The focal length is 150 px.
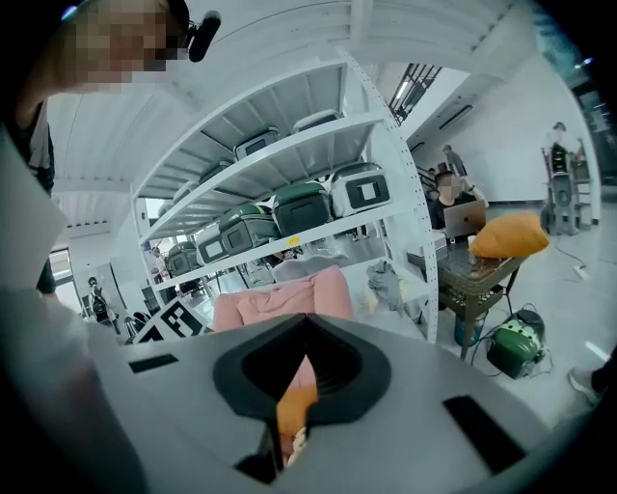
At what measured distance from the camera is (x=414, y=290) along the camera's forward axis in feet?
2.00

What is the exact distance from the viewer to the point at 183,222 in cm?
100.0

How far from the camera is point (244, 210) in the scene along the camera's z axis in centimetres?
72.5

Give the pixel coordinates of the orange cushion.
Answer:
[295,406]

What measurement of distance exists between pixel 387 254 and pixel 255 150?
1199 mm

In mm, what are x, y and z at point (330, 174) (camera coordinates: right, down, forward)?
(172, -584, 1118)

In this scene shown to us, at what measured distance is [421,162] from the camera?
3.81 metres

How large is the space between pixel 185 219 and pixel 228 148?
66.4cm

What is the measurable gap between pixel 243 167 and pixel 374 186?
2.136 ft

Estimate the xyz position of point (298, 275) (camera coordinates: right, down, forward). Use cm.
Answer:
(-9.6, 26.7, 128.2)

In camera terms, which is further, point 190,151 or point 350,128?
point 190,151

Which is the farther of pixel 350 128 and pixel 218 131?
pixel 218 131

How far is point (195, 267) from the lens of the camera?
931 millimetres

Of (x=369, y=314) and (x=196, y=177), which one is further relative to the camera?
(x=196, y=177)

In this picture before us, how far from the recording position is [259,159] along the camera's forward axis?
0.59m

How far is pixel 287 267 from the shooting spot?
1.33 meters

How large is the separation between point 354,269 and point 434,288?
0.58 metres

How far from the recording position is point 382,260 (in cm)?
65.8
